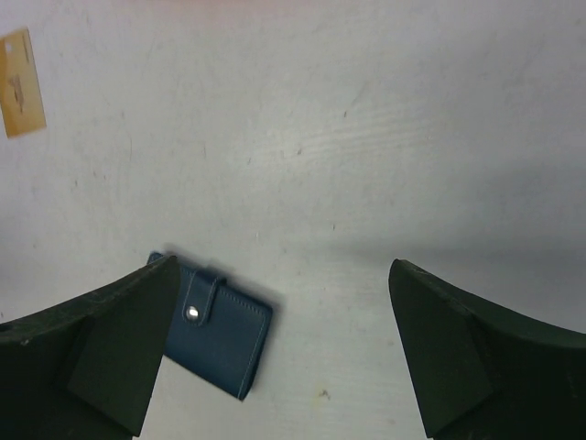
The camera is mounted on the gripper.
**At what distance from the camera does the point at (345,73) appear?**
21 centimeters

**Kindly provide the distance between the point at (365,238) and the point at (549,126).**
11 centimeters

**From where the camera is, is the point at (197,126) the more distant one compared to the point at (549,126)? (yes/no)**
Yes

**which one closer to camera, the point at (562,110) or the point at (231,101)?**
The point at (562,110)

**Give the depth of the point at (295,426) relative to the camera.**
25 centimeters

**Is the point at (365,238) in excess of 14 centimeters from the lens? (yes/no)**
Yes

